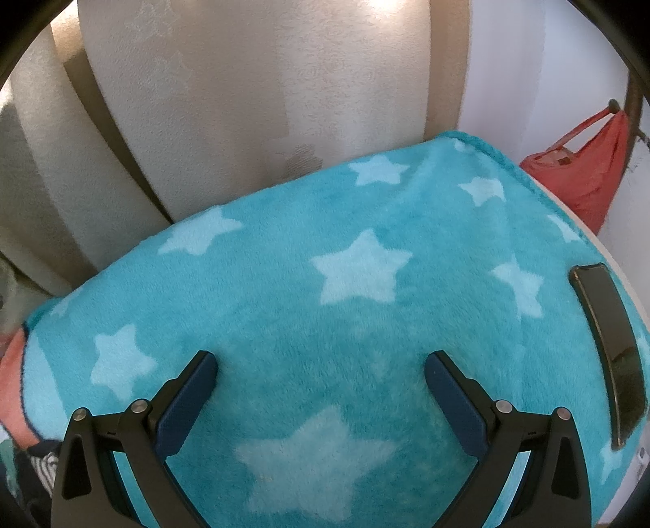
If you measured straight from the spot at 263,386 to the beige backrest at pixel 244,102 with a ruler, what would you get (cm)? 23 cm
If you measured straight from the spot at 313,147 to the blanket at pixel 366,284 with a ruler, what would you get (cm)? 18 cm
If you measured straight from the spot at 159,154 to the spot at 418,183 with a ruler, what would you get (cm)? 23 cm
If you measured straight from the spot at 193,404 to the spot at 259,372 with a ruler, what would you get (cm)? 3 cm
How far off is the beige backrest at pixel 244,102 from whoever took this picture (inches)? 7 in
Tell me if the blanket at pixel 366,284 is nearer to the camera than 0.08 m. No
